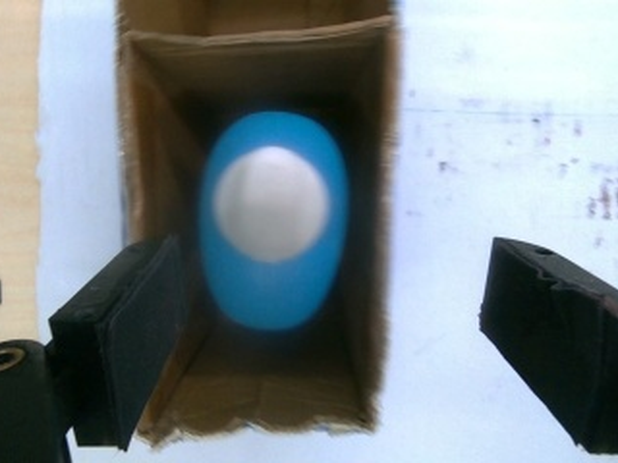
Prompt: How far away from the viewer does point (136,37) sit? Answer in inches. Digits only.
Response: 5.6

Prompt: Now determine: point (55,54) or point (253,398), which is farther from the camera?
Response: point (55,54)

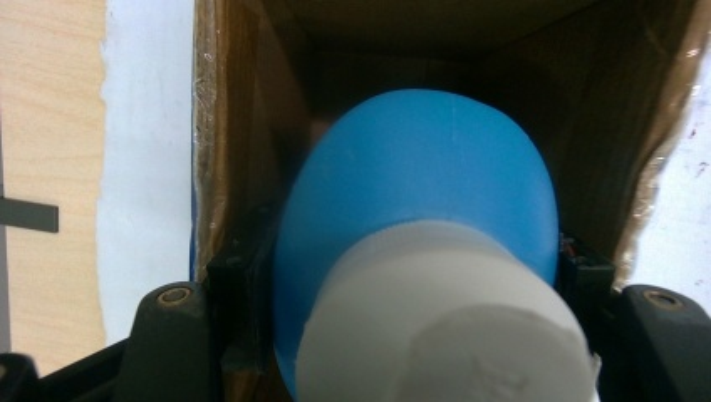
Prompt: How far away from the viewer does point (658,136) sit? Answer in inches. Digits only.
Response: 3.0

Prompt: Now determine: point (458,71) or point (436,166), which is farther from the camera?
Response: point (458,71)

